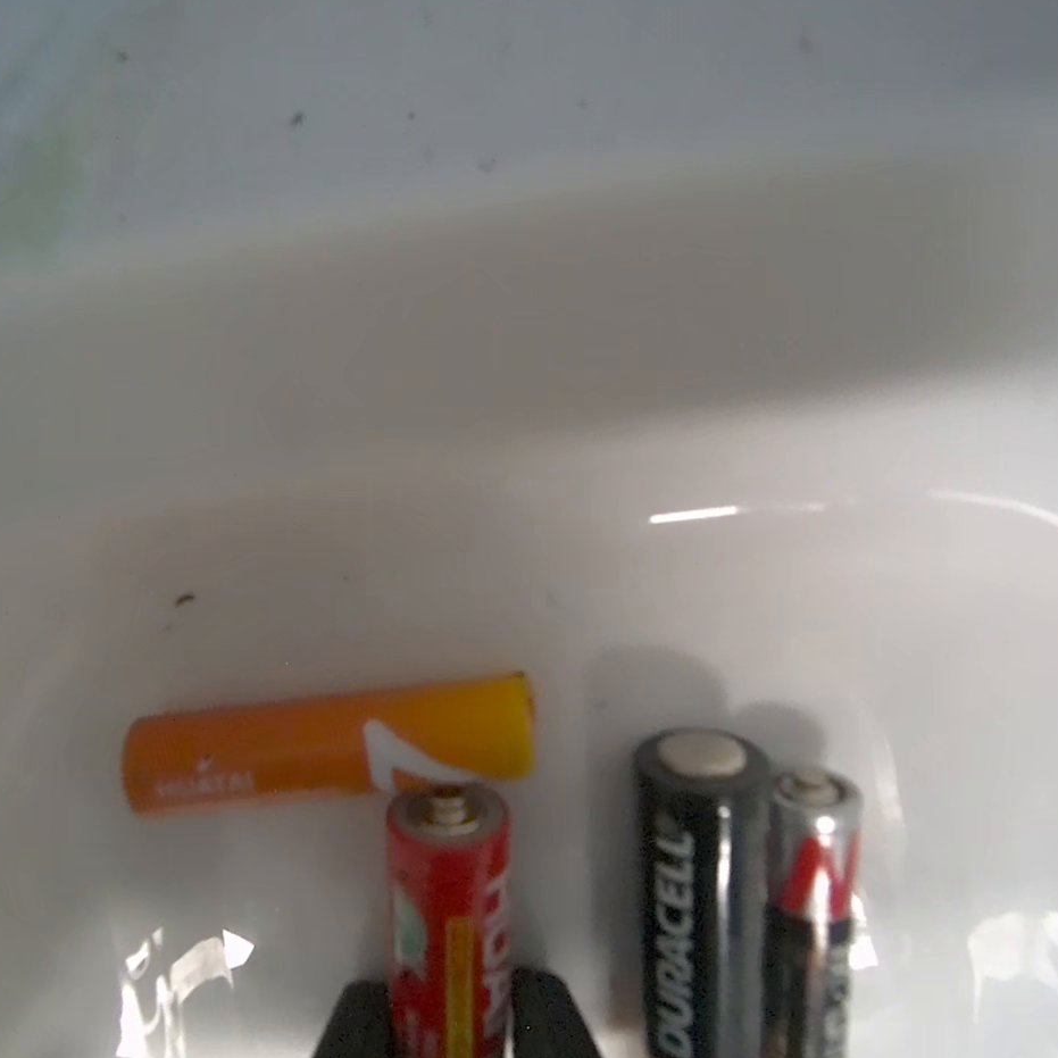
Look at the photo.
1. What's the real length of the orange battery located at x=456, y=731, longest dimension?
4.3 centimetres
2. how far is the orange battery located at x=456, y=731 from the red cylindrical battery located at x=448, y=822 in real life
0.8 centimetres
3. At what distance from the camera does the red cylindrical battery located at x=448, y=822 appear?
7.5 centimetres
